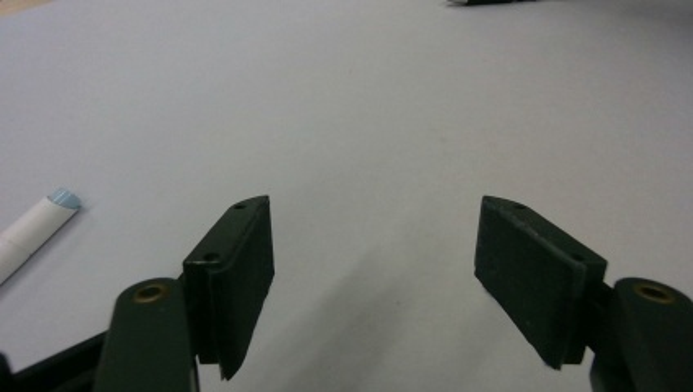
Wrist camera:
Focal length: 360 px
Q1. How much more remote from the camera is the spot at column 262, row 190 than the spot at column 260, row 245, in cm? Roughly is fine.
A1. 8 cm.

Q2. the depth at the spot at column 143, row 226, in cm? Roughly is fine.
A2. 16 cm.

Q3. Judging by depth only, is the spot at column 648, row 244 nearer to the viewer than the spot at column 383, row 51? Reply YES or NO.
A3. YES.

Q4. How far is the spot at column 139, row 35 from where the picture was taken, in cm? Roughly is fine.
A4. 25 cm.

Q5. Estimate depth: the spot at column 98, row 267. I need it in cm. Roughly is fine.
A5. 14 cm.

